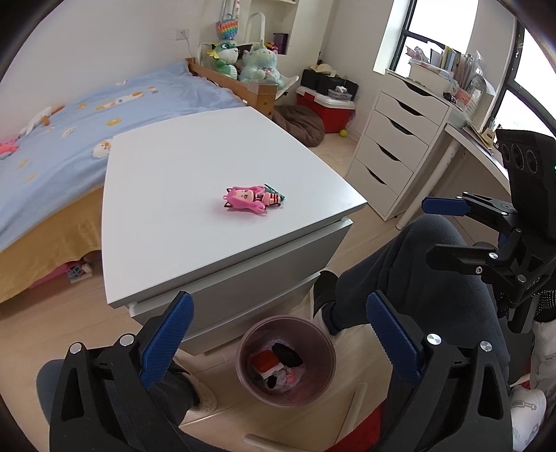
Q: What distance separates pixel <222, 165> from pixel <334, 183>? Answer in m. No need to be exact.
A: 0.17 m.
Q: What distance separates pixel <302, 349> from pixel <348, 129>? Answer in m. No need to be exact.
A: 1.73 m.
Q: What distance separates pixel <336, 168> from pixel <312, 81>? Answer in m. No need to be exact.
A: 0.82 m.
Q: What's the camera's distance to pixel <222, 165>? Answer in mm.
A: 291 mm.
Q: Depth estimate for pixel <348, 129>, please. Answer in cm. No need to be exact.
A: 162 cm.
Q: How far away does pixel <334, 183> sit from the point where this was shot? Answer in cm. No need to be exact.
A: 31 cm.
